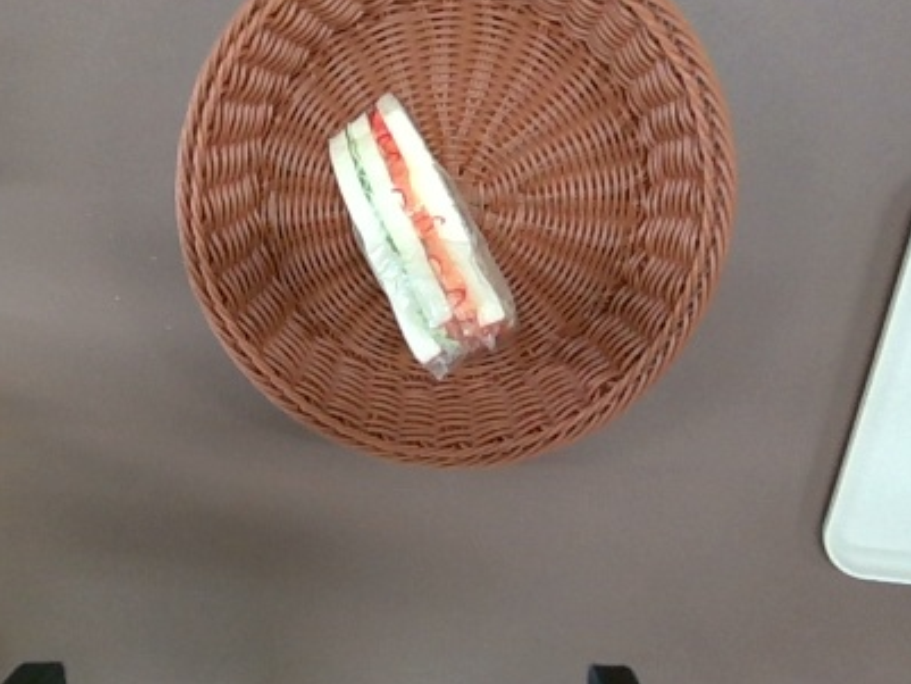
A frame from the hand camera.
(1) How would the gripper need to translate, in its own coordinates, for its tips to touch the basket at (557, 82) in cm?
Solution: 10.0 right, then 16.7 up, then 34.5 forward
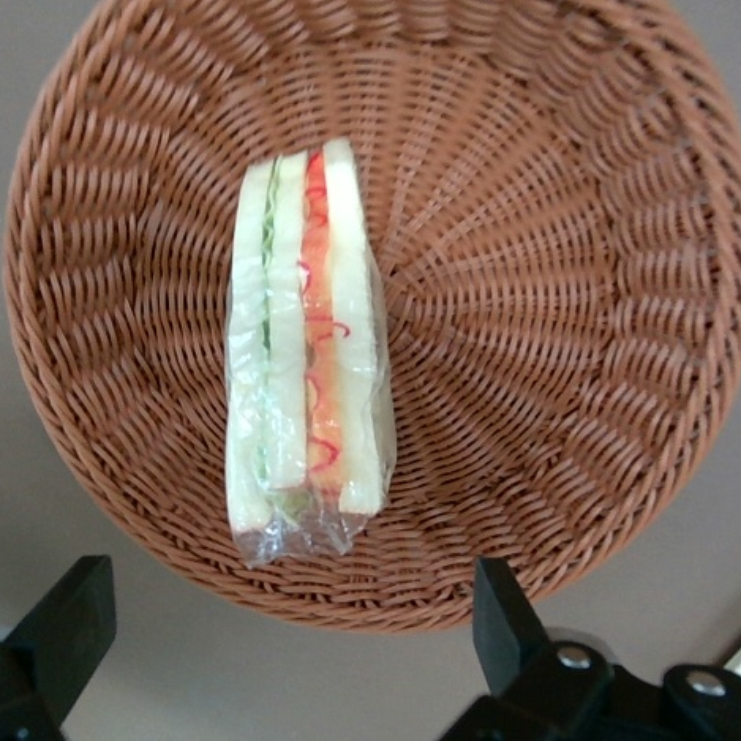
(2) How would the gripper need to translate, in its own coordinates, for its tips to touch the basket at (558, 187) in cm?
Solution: 10.3 right, then 11.2 up, then 11.3 forward
